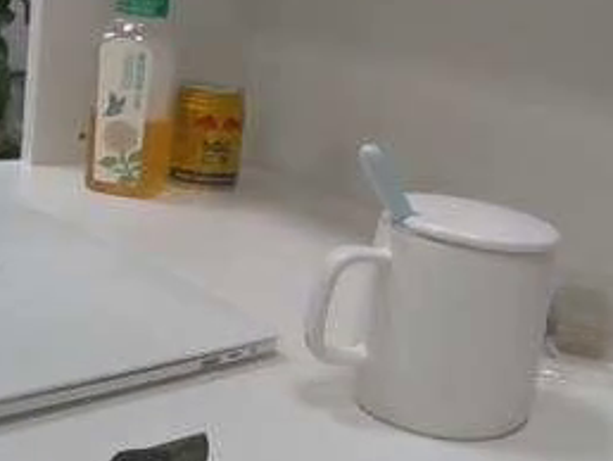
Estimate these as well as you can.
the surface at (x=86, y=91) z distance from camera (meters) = 0.865
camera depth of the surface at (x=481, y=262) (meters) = 0.402
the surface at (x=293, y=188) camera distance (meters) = 0.902
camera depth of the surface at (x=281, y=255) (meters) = 0.681
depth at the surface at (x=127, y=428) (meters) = 0.393
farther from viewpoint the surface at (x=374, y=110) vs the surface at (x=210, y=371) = surface at (x=374, y=110)
